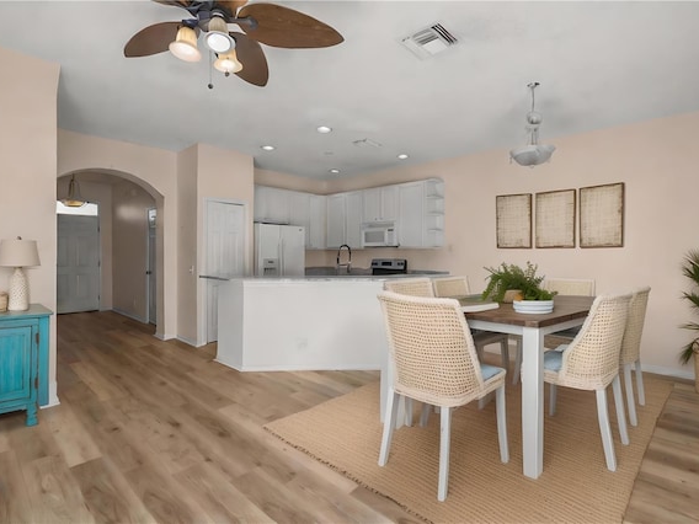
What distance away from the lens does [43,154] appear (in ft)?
9.67

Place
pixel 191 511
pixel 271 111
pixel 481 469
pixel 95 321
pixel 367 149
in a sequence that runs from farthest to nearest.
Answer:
1. pixel 95 321
2. pixel 367 149
3. pixel 271 111
4. pixel 481 469
5. pixel 191 511

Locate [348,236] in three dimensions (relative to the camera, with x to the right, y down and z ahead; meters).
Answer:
(-0.01, -0.41, 6.35)

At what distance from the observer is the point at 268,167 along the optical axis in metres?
6.04

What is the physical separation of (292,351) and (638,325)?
9.50 feet

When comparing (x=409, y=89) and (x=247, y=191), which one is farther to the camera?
(x=247, y=191)

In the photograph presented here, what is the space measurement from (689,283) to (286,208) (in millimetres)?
5054

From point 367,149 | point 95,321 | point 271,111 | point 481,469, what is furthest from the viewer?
point 95,321

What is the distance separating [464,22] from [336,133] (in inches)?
87.0

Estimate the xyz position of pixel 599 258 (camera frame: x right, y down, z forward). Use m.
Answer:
(2.62, -0.03, 4.03)

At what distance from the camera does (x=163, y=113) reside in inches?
149

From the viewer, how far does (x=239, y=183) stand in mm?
5225

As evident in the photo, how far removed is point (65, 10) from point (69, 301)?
668 centimetres

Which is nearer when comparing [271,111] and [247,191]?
[271,111]

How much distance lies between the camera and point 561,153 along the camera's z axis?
13.9 feet

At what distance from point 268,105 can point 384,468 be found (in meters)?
3.03

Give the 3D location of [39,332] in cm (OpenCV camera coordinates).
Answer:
(-211, 48, 270)

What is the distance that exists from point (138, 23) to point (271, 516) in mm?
2749

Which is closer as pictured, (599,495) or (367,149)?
(599,495)

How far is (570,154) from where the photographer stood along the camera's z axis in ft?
13.7

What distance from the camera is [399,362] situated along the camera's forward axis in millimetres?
2058

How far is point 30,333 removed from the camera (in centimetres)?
266

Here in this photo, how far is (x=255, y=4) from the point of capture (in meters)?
1.75
